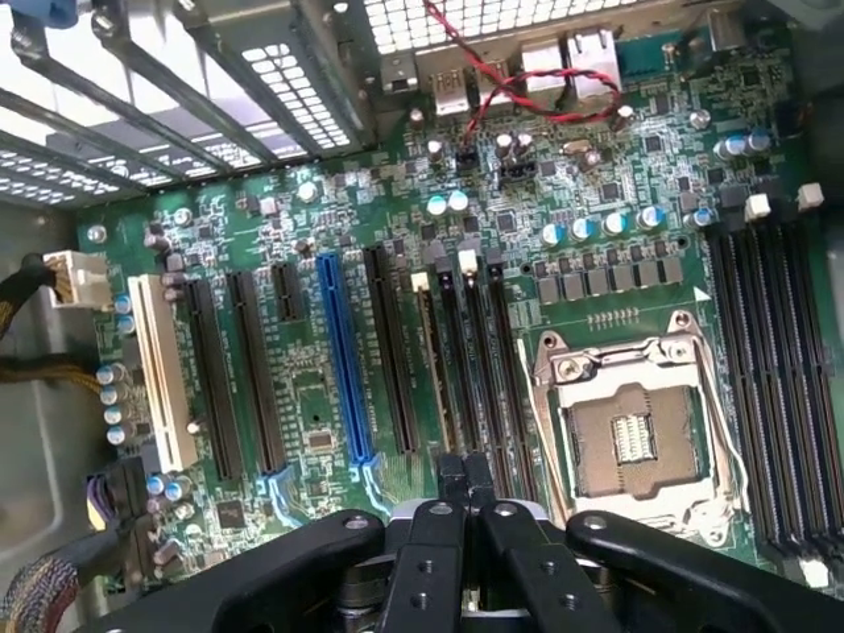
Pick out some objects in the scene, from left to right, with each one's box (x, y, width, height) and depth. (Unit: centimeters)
- black yellow cable: [0, 365, 100, 28], 22.4 cm
- green motherboard: [79, 28, 732, 550], 22.4 cm

